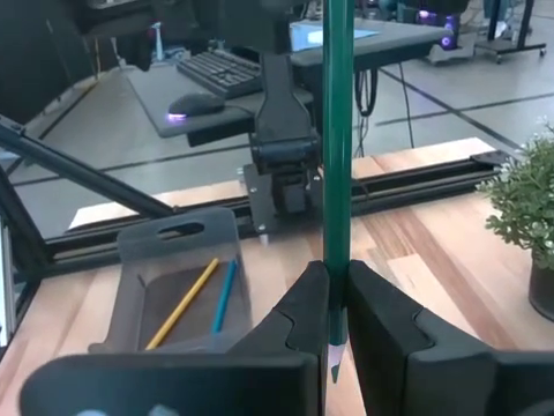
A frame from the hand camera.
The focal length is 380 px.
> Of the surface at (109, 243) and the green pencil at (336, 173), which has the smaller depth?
The green pencil at (336, 173) is nearer.
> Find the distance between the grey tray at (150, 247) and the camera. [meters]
Looks like 0.476 meters.
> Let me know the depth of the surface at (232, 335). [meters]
The surface at (232, 335) sits about 0.329 meters away.
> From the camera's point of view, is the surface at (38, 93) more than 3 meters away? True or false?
true
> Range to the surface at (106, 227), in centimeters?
The depth is 57.9 centimeters.
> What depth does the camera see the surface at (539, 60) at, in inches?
Maybe 155.0 inches.
